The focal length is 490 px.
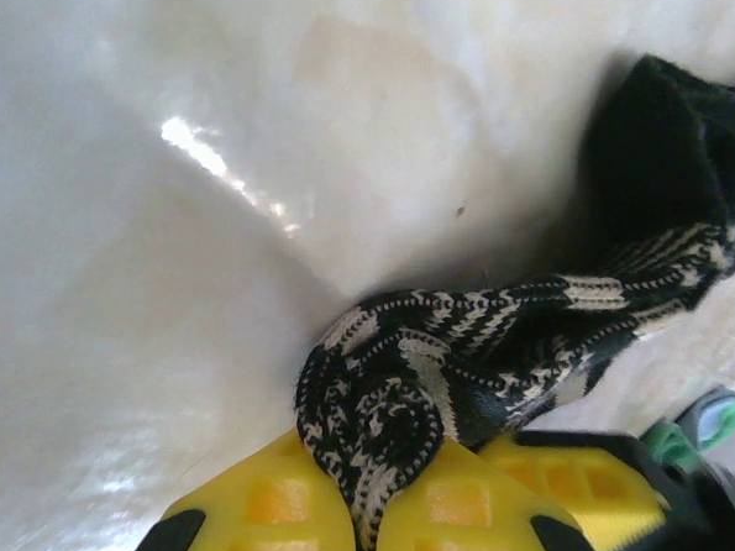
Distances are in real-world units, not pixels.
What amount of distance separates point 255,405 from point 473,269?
0.052 m

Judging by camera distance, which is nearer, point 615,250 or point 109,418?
point 109,418

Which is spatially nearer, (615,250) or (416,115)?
(416,115)

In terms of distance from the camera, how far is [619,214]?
111 mm

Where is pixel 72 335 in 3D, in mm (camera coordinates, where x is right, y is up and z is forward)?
(-37, -8, 60)

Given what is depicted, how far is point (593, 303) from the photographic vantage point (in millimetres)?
88

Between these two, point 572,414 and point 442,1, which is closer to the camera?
point 442,1

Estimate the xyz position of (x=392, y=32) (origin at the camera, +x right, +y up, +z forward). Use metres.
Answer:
(0.003, 0.032, 0.065)

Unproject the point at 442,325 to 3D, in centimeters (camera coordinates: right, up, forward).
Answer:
(1.3, -0.9, 8.7)

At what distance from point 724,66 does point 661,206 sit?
0.052m

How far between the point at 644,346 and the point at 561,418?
52 mm

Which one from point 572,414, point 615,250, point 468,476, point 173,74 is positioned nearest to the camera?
point 173,74

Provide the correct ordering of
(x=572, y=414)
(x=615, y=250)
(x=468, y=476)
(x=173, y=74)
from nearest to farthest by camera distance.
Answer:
(x=173, y=74) → (x=468, y=476) → (x=615, y=250) → (x=572, y=414)

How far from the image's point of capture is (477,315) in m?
0.086

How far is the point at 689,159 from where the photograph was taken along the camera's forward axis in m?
0.092

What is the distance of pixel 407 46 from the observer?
6.7 centimetres

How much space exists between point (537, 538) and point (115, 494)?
66 mm

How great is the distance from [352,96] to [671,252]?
0.234 ft

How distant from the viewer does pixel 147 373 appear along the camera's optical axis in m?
0.070

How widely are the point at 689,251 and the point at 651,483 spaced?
6.6cm

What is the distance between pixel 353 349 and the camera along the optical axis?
8.5 cm

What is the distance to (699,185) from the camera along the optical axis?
0.092 m

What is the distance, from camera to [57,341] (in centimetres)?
6.0
